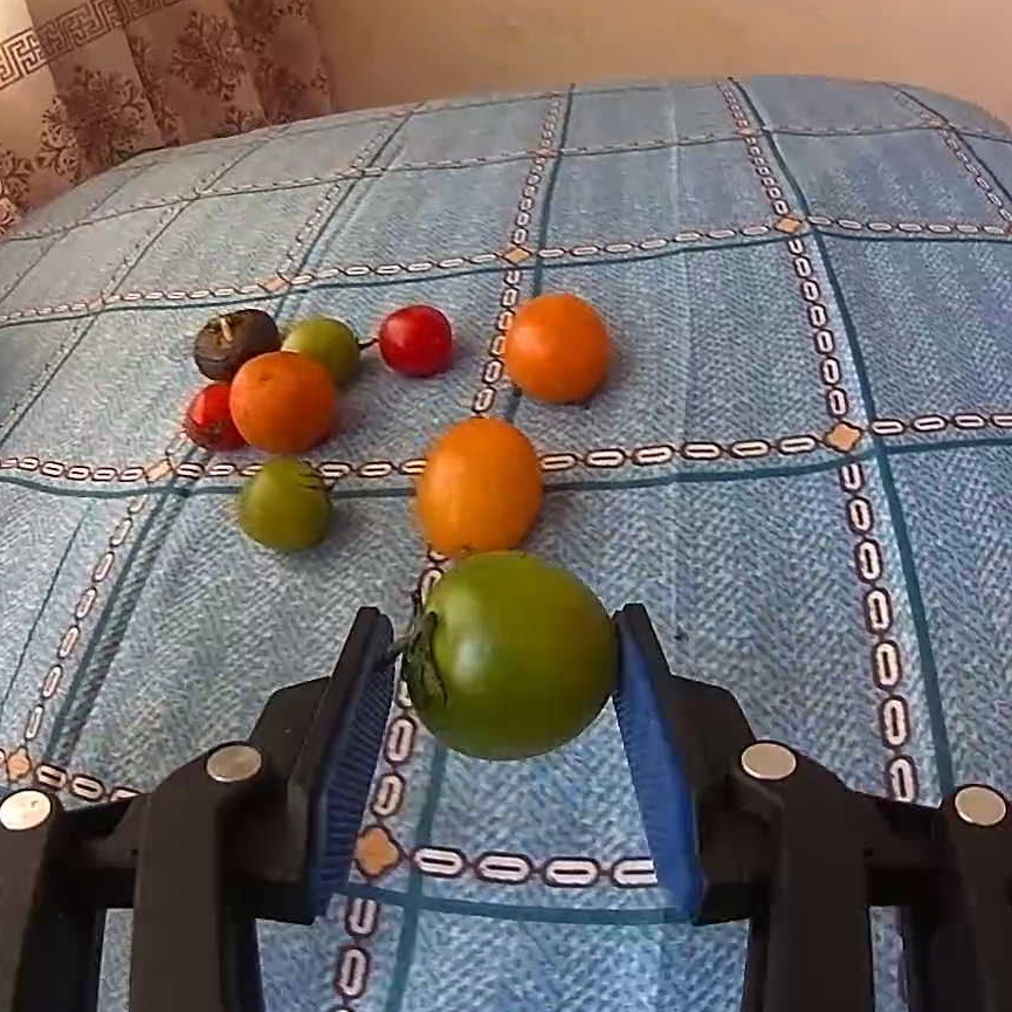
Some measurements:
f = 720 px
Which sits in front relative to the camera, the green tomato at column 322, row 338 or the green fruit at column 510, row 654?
The green fruit.

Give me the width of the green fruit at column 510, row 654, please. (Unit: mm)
~31mm.

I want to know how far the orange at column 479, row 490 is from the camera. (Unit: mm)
~199mm.

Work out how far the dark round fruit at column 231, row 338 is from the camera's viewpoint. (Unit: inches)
~11.5in.

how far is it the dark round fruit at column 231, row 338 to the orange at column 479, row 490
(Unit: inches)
~6.1in.

